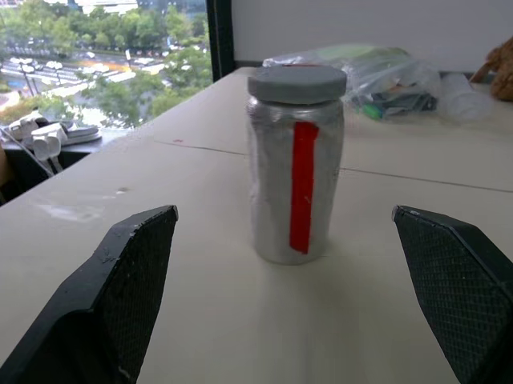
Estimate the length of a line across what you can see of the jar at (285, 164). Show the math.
Actual size ≈ 4.7 cm
Endpoints: (250, 163), (338, 166)
Apparent size = √((338 - 250)² + (166 - 163)²) = 88 px
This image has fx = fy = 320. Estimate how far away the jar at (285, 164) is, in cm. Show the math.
Distance = focal length · actual size / apparent size = 320 · 4.7 / 88 = 17.1 cm
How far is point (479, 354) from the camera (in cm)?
6.3
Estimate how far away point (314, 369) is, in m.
0.14
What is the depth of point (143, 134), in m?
0.38
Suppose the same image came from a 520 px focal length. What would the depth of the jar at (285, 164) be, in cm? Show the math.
Distance = focal length · actual size / apparent size = 520 · 4.7 / 88 = 27.8 cm
